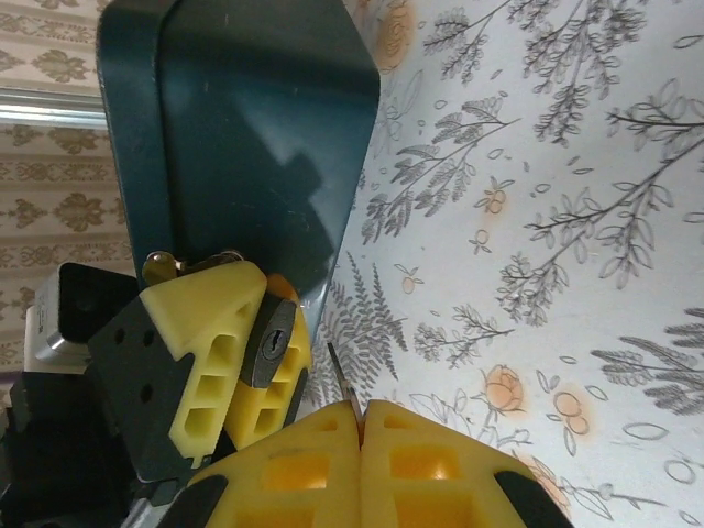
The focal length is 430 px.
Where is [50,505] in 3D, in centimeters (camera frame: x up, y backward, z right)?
(-7.2, -12.7, -9.1)

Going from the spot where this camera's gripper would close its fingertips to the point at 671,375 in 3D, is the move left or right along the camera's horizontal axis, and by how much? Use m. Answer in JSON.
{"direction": "right", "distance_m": 0.081}

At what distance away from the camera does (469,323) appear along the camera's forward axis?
0.172 m

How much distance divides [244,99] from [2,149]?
0.752m

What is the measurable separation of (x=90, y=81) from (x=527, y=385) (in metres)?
0.811

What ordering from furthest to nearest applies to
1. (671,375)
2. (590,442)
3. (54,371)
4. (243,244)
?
(54,371) → (243,244) → (590,442) → (671,375)

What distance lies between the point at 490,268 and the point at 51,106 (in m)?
0.808

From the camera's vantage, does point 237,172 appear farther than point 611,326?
Yes

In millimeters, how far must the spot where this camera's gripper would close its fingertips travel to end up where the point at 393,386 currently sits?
134

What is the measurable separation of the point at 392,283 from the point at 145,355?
120mm

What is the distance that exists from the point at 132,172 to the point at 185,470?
0.097 m

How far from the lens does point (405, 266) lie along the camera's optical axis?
0.675 feet

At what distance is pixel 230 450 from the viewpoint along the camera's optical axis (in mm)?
158

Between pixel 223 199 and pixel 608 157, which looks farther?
pixel 223 199

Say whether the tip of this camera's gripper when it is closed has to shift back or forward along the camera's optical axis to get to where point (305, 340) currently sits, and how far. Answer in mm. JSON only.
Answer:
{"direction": "forward", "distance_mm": 73}

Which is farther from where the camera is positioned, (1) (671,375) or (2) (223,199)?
(2) (223,199)

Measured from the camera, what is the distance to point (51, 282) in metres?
0.186

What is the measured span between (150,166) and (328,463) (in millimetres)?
115

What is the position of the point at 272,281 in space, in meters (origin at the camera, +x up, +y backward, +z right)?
(-0.006, -0.159, -0.031)

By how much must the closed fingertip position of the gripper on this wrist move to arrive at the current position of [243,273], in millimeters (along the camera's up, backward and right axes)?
(32, -55, -40)

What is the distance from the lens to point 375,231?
225mm

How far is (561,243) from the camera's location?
13.4cm

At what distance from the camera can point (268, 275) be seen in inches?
6.56

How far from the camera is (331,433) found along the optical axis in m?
0.076

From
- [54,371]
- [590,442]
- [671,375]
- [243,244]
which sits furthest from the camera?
[54,371]

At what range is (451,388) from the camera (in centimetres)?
18.4

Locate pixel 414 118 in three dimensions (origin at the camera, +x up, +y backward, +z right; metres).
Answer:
(0.064, -0.190, 0.026)
